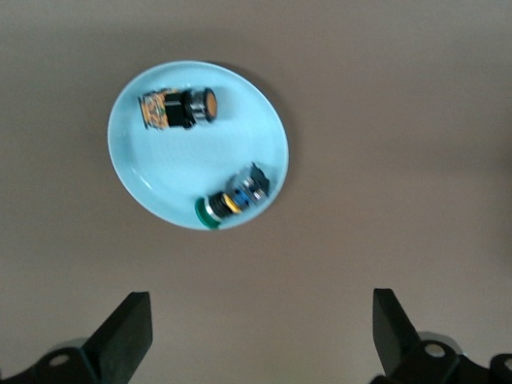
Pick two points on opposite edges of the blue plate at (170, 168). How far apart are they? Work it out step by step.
True size ≈ 18.5 cm
Opposite edges: (109, 145), (287, 145)
Apparent size = 287 - 109 = 178 px
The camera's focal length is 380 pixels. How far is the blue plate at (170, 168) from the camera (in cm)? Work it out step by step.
Distance from the camera = focal length * true size / apparent size = 380 * 18.5 / 178 = 39.5 cm
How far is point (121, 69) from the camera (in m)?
0.373
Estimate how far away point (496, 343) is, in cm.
49.4
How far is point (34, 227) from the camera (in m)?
0.451
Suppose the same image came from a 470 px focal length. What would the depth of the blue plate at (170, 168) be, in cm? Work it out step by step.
Distance from the camera = focal length * true size / apparent size = 470 * 18.5 / 178 = 48.8 cm
